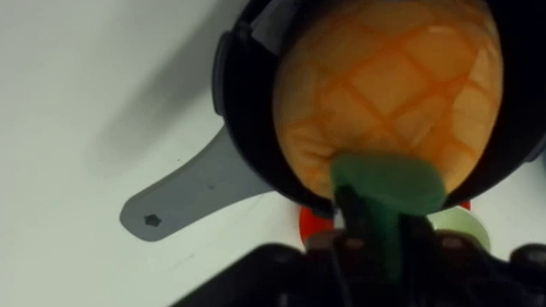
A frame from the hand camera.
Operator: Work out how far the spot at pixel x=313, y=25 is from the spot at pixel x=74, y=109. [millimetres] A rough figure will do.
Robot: Approx. 157 millimeters.
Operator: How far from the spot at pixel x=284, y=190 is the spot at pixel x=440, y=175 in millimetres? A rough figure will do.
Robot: Approx. 65 millimeters.
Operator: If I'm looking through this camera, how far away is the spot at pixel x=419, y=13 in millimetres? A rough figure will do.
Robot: Approx. 156 millimeters.
